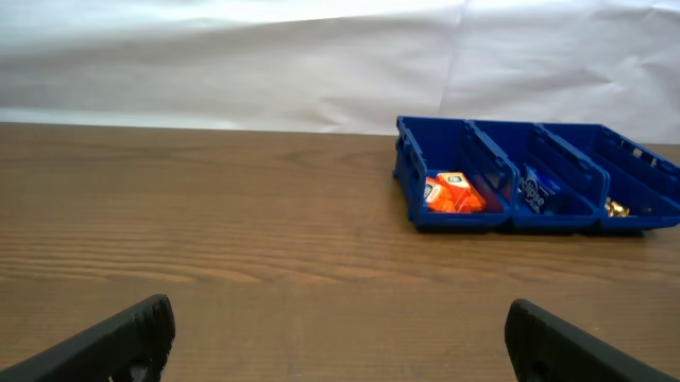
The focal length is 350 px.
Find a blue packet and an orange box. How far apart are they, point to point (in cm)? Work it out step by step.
Blue packet: at (542, 195), depth ≈ 40.0 cm
Orange box: at (454, 180), depth ≈ 40.1 cm
Offset across the image ≈ 10.5 cm
Depth offset = 40.1 − 40.0 = 0.1 cm
Distance = √(offset across the image² + depth offset²) = √(10.5² + 0.1²) = 10.5 cm
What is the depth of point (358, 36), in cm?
51.4
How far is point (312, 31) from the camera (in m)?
0.510
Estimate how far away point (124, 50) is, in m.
0.516
